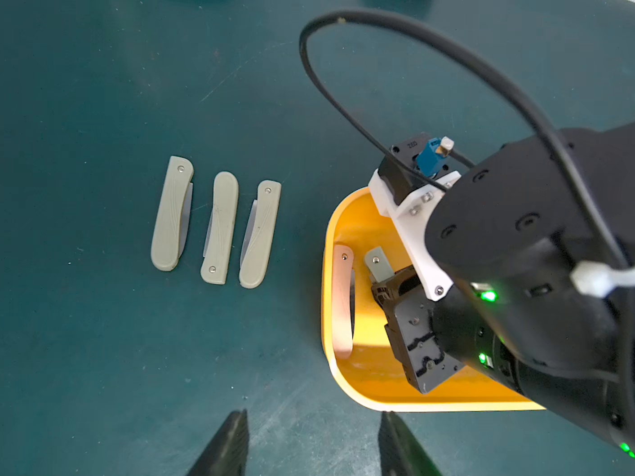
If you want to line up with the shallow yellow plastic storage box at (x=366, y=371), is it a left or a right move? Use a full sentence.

Horizontally, the shallow yellow plastic storage box is offset from the gripper to the right.

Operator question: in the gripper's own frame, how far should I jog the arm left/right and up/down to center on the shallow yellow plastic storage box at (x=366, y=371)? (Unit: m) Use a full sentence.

The alignment correction needed for the shallow yellow plastic storage box at (x=366, y=371) in the gripper's frame is 0.045 m to the right and 0.115 m down.

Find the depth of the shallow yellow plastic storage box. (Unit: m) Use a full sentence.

The distance from the camera to the shallow yellow plastic storage box is 0.269 m.

